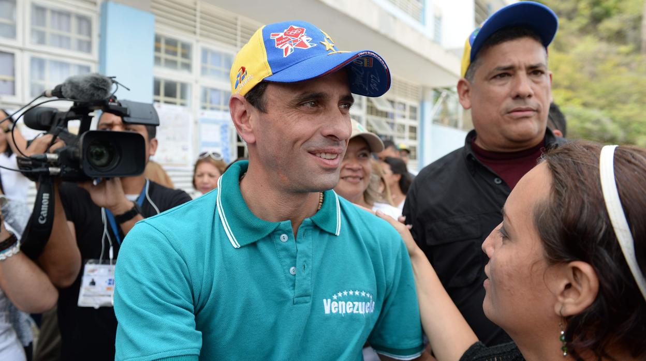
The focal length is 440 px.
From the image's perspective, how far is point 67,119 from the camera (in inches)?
85.4

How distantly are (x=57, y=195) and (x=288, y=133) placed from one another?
54.0 inches

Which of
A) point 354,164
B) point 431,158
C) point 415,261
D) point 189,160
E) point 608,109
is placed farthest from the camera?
point 608,109

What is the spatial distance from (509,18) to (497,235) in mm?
1209

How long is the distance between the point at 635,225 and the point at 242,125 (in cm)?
123

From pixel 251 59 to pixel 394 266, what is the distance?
933 millimetres

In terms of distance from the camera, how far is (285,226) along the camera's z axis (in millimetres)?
1477

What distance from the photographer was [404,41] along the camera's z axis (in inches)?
383

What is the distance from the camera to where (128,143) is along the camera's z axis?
2191 mm

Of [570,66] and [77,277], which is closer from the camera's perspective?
[77,277]

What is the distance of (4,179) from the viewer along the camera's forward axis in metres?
3.61

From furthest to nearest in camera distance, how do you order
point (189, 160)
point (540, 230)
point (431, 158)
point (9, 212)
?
point (431, 158), point (189, 160), point (9, 212), point (540, 230)

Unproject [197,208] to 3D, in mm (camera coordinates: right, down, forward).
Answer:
(-421, 93, 1474)

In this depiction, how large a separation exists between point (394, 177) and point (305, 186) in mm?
4178

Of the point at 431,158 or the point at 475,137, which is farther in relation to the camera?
the point at 431,158

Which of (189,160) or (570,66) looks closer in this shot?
(189,160)

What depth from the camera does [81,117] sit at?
2.14m

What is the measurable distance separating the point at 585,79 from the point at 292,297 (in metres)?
25.3

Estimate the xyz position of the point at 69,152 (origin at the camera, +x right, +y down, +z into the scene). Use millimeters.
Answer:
(-1181, -129, 2033)

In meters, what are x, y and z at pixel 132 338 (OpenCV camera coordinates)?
(-0.52, 0.44, 1.20)

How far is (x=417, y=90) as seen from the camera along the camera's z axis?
45.7 feet

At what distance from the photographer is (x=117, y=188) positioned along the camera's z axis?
7.15ft

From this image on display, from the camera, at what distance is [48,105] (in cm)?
516
